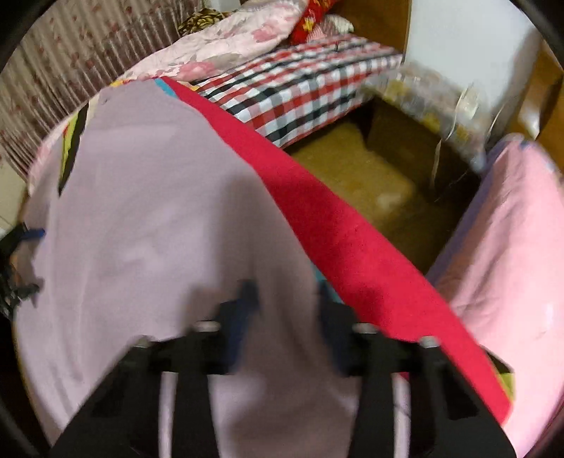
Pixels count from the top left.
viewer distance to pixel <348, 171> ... 78.0cm
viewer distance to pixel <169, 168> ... 17.9cm
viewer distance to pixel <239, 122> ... 20.2cm
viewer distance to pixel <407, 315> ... 11.1cm
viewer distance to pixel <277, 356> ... 10.7cm
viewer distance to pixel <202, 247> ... 14.0cm
